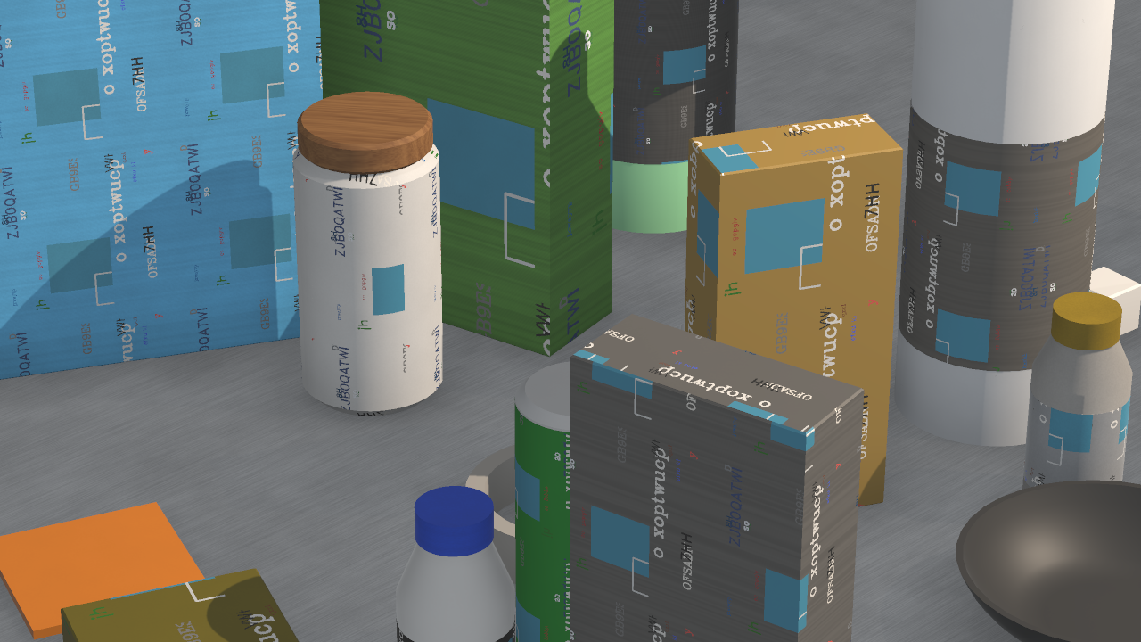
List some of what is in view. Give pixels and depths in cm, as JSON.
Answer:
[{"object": "jar", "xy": [368, 252], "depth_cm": 148.6}]

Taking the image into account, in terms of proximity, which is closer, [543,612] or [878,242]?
[543,612]

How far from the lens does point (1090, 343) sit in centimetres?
140.7

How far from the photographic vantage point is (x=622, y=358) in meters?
1.18

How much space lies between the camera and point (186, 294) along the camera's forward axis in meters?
1.57

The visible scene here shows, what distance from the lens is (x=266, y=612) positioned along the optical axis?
133.3 centimetres

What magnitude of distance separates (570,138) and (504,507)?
193mm

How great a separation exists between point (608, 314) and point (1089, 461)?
0.963 ft

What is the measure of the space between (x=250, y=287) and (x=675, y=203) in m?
0.25

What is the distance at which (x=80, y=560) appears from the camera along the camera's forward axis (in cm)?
141.3

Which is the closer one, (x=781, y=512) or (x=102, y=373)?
(x=781, y=512)

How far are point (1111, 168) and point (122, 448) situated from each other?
0.59 m

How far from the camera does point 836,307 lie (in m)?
1.41

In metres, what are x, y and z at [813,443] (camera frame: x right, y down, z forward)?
(0.085, 0.043, 1.137)

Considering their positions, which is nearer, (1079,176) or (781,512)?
(781,512)

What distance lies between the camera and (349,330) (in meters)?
1.51

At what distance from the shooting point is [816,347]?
55.66 inches

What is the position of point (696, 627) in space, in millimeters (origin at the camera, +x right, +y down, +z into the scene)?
(47, 113, 1198)
